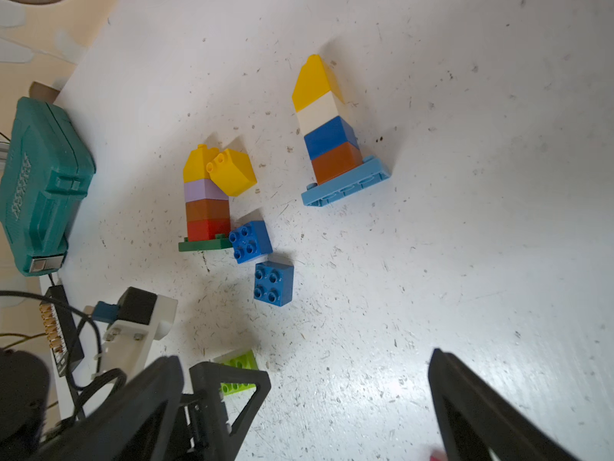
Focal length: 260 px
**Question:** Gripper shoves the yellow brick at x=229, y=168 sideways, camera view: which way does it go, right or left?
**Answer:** left

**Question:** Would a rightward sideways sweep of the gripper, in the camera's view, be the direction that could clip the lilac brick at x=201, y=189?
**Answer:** no

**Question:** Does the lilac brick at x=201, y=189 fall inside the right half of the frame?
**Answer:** no

